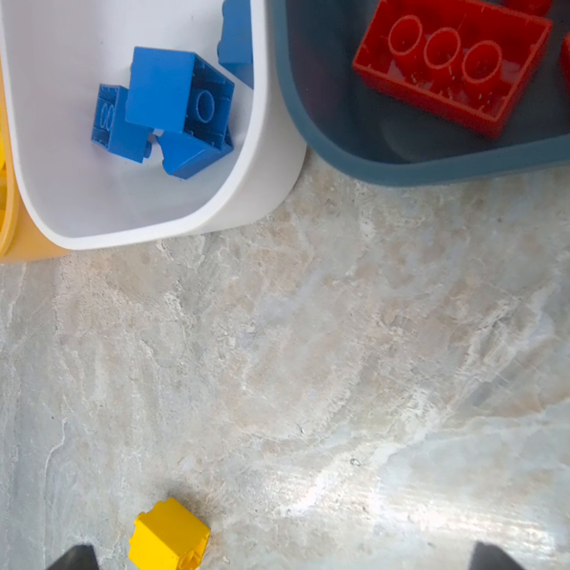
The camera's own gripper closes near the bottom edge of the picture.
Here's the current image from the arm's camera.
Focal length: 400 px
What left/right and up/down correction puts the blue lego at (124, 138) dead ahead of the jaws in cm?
left by 8.5 centimeters / up by 8.3 centimeters
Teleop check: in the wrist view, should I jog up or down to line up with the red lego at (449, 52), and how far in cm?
up by 11.3 centimeters
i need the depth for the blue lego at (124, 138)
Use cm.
about 21.8 centimeters
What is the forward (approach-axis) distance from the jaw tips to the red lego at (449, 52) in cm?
about 12.3 centimeters
